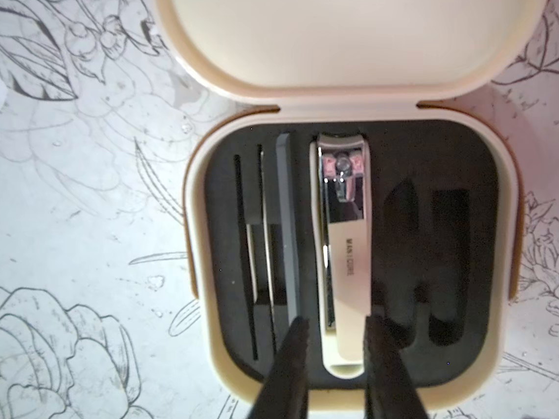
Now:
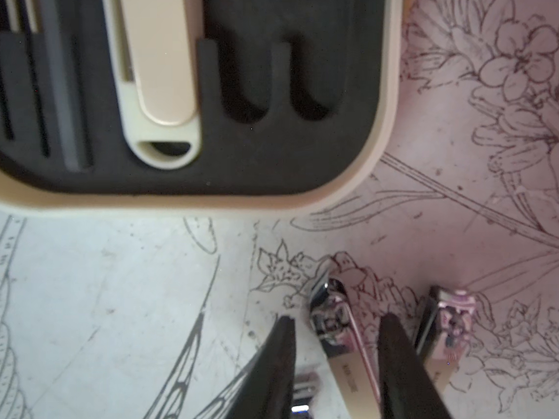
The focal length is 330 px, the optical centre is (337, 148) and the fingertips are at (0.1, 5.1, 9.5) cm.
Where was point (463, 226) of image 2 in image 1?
[542, 388]
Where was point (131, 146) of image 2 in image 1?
[327, 367]
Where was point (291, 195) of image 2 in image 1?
[427, 388]
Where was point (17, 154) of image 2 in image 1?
[258, 367]
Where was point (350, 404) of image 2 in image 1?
out of view
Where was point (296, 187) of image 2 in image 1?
[430, 382]
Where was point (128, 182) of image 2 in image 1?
[323, 383]
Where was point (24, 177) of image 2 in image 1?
[261, 380]
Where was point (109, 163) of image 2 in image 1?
[312, 373]
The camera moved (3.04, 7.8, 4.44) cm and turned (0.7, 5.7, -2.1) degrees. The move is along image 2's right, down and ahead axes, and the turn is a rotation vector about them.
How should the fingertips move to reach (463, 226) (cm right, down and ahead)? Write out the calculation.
Match in image 1: (542, 388)
Lens distortion: small, but non-square pixels can throw off triangulation
Depth by eye ≈ 10.3 cm
Right of the camera = (x - centre x) * depth / focal length = (463 - 337) * 10.3 / 330 = 3.9 cm
Down from the camera = (y - centre y) * depth / focal length = (226 - 148) * 10.3 / 330 = 2.4 cm
From the fingertips = (right, down, depth) - fingertips = (3.9, 2.4, 10.3) - (0.1, 5.1, 9.5) = (3.8, -2.7, 0.8) cm
Would the fingertips close on that exact spot? no
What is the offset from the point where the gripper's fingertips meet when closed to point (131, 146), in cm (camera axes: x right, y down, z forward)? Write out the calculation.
Match in image 1: (327, 367)
Lens distortion: small, but non-square pixels can throw off triangulation
Depth by eye ≈ 7.9 cm
Right of the camera = (x - centre x) * depth / focal length = (131 - 337) * 7.9 / 330 = -4.9 cm
Down from the camera = (y - centre y) * depth / focal length = (146 - 148) * 7.9 / 330 = 0.0 cm
From the fingertips = (right, down, depth) - fingertips = (-4.9, 0.0, 7.9) - (0.1, 5.1, 9.5) = (-5.0, -5.1, -1.6) cm
Would the fingertips close on that exact spot? no
